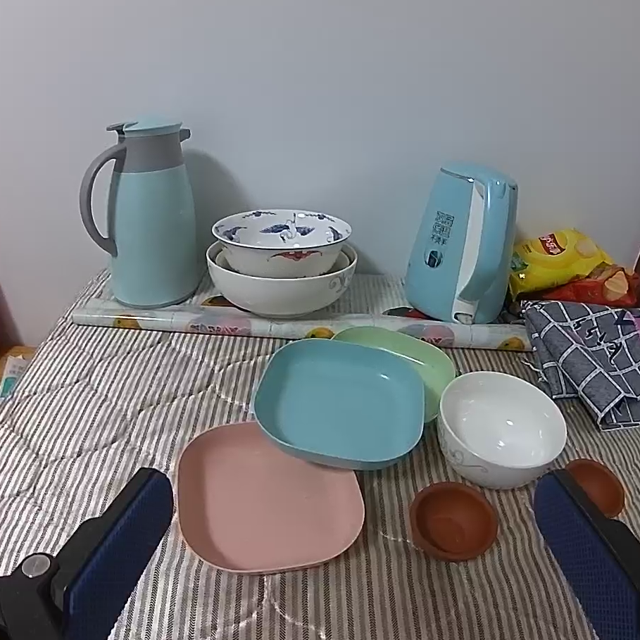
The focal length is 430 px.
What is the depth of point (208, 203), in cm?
59.9
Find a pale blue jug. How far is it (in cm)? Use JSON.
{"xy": [152, 232], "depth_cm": 48.2}
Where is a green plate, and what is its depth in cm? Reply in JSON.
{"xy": [434, 365], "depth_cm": 47.9}
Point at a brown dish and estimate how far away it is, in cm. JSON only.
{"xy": [453, 524], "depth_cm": 33.0}
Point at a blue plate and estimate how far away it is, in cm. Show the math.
Location: (336, 404)
Edges: (257, 388), (423, 421)
Span in the image = √((423 - 257)² + (421 - 388)²) = 169 px
Physical span ≈ 14.4 cm
Depth = focal length · physical span / span in the image = 430 · 14.4 / 169 = 36.6 cm
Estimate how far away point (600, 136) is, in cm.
57.4
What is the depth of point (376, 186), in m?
0.612
